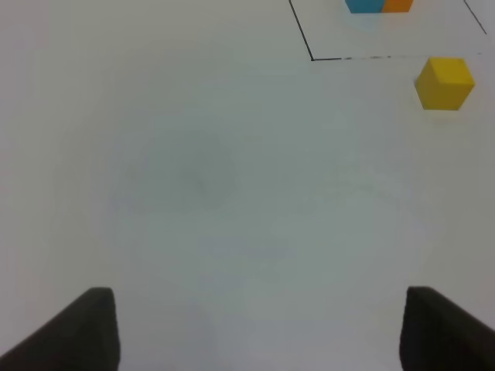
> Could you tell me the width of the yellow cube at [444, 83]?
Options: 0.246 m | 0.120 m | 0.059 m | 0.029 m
0.059 m
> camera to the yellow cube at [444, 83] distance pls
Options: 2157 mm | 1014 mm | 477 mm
477 mm
